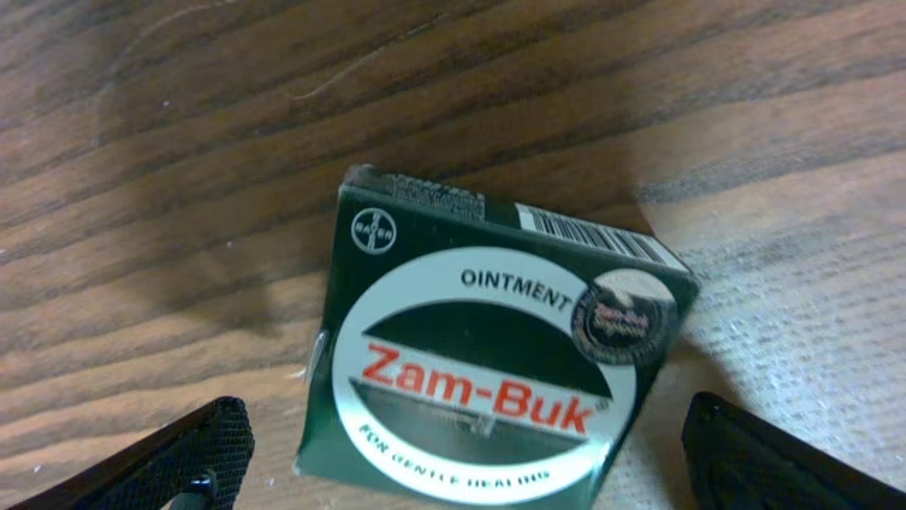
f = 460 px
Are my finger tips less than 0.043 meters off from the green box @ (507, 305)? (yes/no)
Yes
